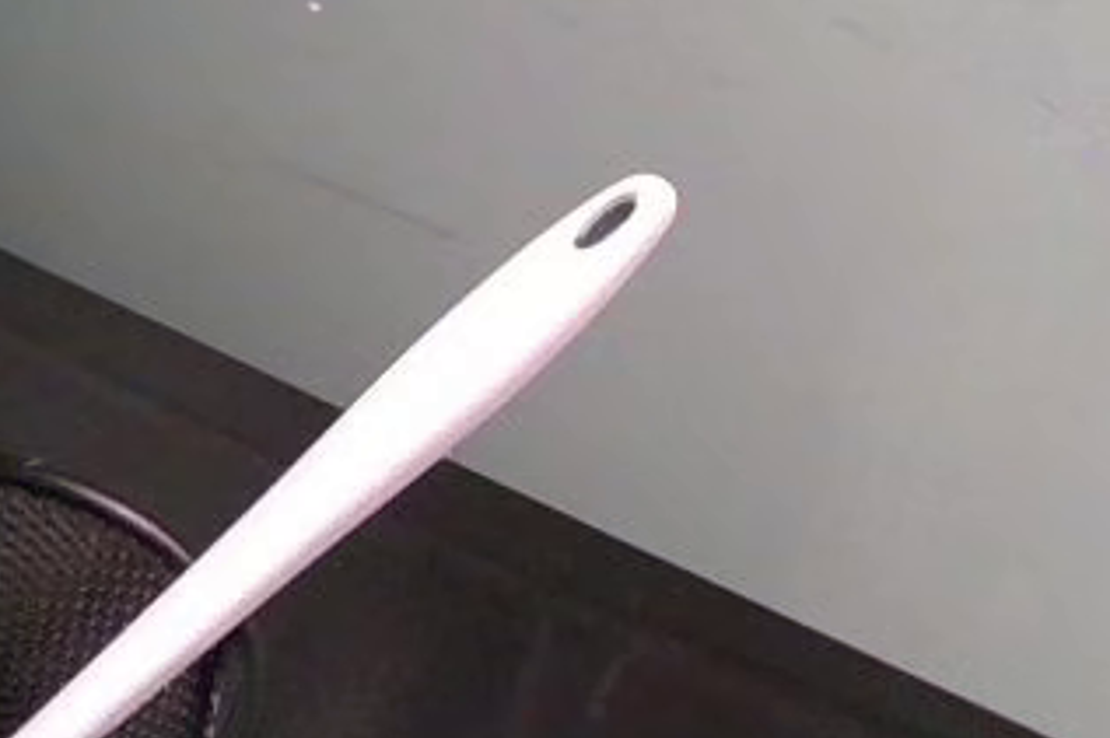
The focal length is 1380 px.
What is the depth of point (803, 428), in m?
0.74
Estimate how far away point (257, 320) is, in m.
0.81
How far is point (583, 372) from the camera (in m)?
0.76
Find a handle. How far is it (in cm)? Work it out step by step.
Position in the image: (558, 285)
Edges: (291, 466), (349, 531)
Size in pixels = sqrt((349 - 291)^2 + (531 - 466)^2) = 87 px
Real size ≈ 1.3 cm
Distance from the camera = focal length * real size / size in pixels = 1380 * 1.3 / 87 = 20.6 cm
